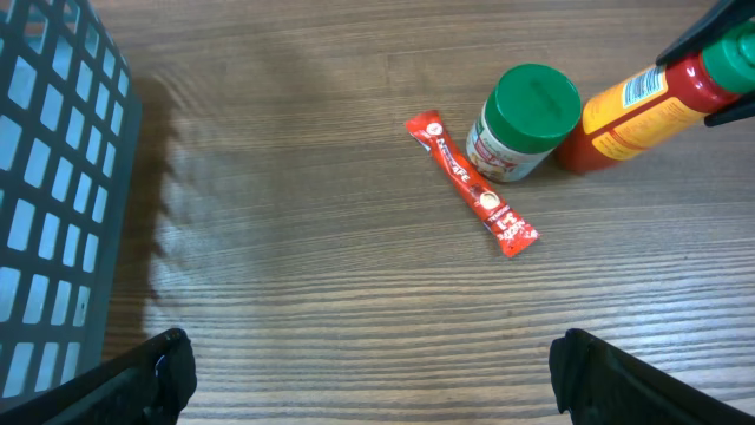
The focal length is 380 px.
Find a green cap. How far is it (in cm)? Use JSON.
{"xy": [533, 106], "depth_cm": 28.1}
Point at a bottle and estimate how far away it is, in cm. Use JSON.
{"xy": [675, 93], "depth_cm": 25.2}
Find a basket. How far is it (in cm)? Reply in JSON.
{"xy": [69, 100], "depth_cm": 24.1}
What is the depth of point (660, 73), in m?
0.256
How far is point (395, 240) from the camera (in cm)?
33.2
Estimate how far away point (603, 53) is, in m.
0.403
